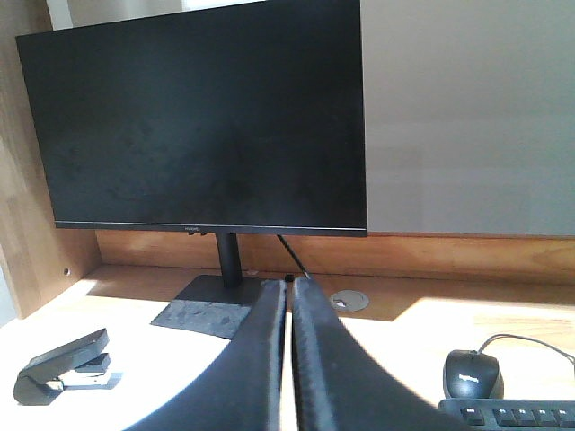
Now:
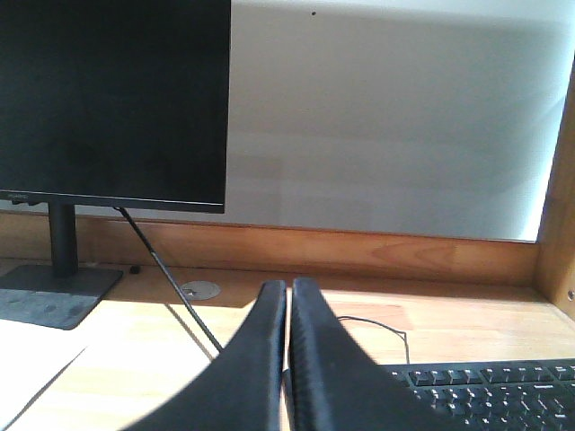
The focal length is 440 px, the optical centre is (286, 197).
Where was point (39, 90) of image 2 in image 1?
[200, 139]
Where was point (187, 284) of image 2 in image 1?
[337, 293]
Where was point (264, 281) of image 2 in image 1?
[412, 290]
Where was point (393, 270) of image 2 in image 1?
[560, 277]
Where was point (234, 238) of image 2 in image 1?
[379, 247]
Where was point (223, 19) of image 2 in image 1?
[353, 53]
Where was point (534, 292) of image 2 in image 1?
out of view
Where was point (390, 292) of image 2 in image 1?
[556, 303]
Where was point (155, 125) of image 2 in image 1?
[297, 160]
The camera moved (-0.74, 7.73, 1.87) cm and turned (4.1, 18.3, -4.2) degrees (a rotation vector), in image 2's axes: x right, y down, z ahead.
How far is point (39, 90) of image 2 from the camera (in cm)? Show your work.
Match in image 1: (200, 139)
Lens distortion: small
Without the rotation = (200, 139) rotated by (-4.1, -18.3, 4.2) degrees = (44, 153)
Parallax in y = 153 − 90 = 63 px
Pixels from centre = 153 − 197 = -44 px
Depth = (focal length × move down − pixels from centre × move ahead) / parallax = (440 × 7.73 − (-44) × 1.87) / 63 = (3401.2 − (-82.28)) / 63 = 3483.48 / 63 = 55.3 cm
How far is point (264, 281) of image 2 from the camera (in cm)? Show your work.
Match in image 1: (412, 290)
Lens distortion: small
Without the rotation = (412, 290) rotated by (-4.1, -18.3, 4.2) degrees = (261, 323)
Parallax in y = 323 − 281 = 42 px
Pixels from centre = 323 − 197 = 126 px
Depth = (focal length × move down − pixels from centre × move ahead) / parallax = (440 × 7.73 − 126 × 1.87) / 42 = (3401.2 − 235.62) / 42 = 3165.58 / 42 = 75.4 cm
